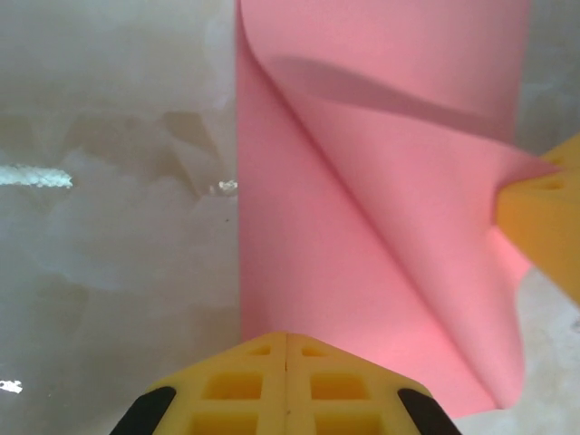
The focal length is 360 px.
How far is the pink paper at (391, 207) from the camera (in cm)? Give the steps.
True span ≈ 7.3 cm
Opposite edges: (240, 207), (492, 207)
Apparent span = 492 − 240 = 252 px
Depth = focal length × true span ÷ apparent span = 360 × 7.3 ÷ 252 = 10.4 cm
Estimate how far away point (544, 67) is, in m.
0.123
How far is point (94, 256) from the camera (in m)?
0.083
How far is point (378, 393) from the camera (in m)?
0.063
